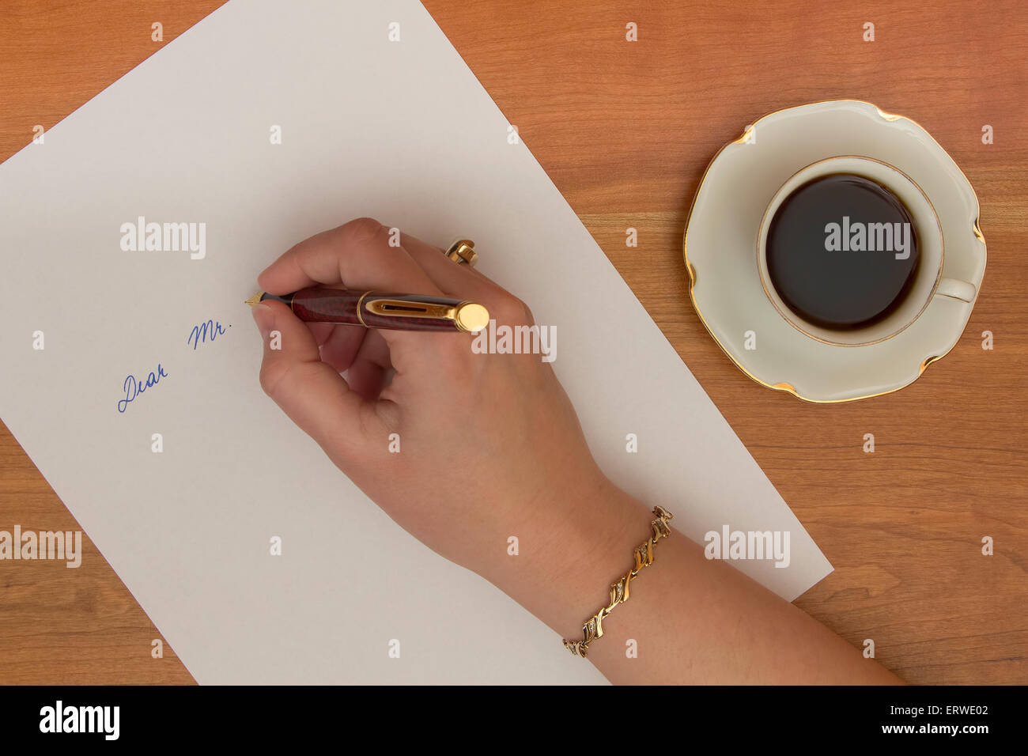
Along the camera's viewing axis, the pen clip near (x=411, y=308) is 27 centimetres out.
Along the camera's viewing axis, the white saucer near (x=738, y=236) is 34 centimetres out.
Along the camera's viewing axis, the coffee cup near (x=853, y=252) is 32 centimetres out.
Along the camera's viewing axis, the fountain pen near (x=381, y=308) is 28 centimetres out.
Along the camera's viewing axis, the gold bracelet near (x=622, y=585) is 33 centimetres out.
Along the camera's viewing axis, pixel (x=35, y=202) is 35 centimetres out.
